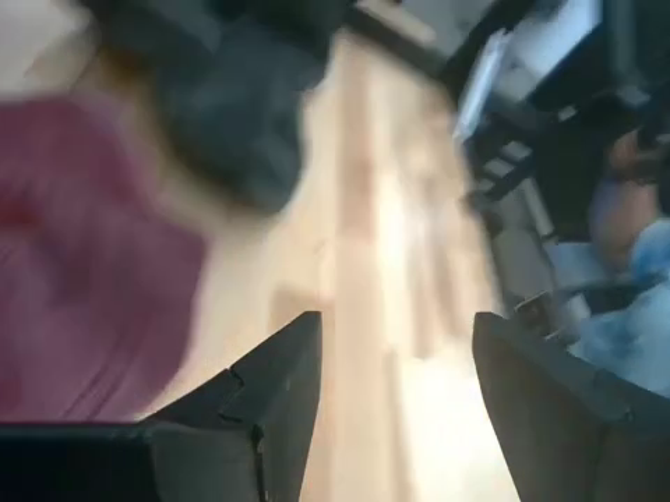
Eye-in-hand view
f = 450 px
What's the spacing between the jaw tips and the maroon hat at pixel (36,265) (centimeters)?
21.5
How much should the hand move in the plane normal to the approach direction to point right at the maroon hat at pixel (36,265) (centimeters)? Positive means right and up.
[-17.7, -2.8]
